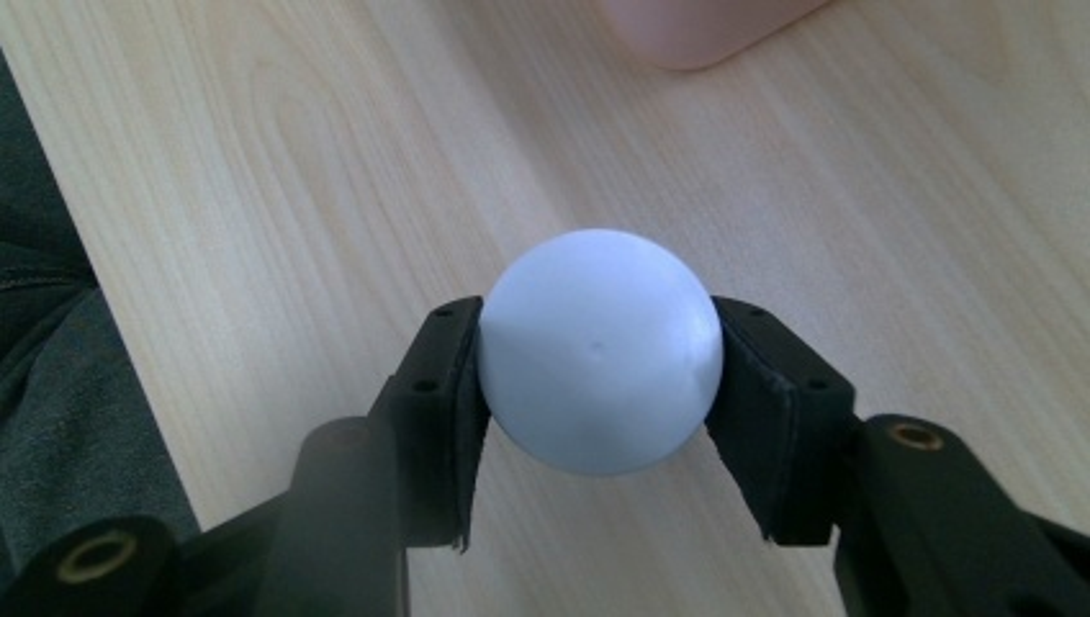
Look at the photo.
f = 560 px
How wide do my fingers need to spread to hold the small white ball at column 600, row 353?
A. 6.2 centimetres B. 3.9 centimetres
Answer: B.
